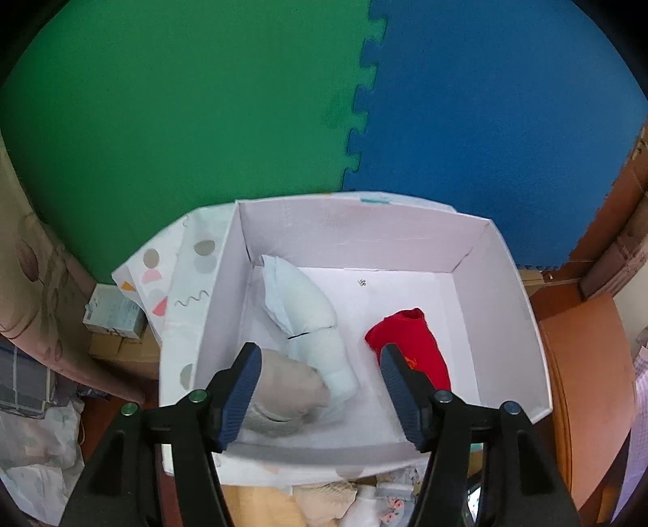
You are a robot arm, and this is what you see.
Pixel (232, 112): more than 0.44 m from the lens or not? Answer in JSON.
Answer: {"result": false}
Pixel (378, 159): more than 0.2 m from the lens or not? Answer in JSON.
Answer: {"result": true}
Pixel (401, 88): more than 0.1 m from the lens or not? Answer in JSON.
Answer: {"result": true}
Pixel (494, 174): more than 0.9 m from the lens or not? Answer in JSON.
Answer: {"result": false}
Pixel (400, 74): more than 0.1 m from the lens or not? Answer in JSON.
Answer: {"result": true}
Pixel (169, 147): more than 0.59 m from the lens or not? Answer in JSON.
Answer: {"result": false}
